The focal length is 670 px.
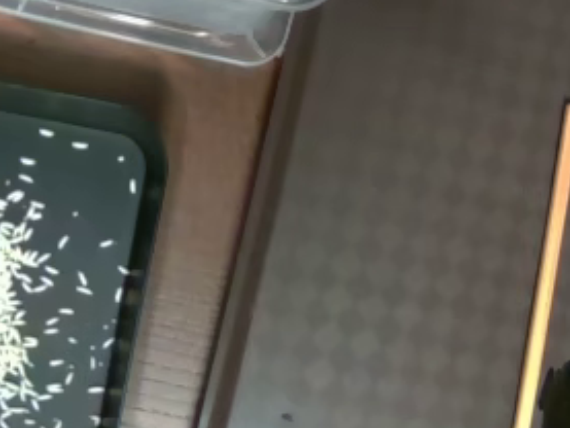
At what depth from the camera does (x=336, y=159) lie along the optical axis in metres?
0.320

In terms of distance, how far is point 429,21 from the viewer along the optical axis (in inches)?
12.78

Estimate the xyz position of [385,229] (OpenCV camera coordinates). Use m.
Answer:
(0.048, 0.007, 0.325)

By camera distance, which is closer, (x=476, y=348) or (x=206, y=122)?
(x=206, y=122)

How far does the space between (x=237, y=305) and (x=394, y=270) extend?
0.077 meters

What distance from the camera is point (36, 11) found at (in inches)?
11.54

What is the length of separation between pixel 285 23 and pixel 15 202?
0.483 ft

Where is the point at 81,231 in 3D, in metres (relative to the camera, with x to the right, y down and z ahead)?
(-0.093, 0.008, 0.302)

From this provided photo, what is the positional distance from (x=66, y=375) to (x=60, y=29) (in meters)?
0.157

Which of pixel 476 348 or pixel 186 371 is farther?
pixel 476 348

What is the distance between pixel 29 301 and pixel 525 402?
0.243 m

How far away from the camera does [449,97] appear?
0.328m

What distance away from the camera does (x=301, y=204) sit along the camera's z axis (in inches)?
12.52

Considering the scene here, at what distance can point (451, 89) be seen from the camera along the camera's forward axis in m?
0.328

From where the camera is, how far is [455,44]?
32.7 cm

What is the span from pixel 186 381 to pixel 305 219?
0.094m

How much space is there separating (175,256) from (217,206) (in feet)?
0.098

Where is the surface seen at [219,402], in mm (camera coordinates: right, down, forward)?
(-31, 87, 316)

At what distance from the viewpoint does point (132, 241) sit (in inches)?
12.09

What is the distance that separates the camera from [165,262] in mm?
311

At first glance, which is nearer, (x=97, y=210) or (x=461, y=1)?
(x=97, y=210)
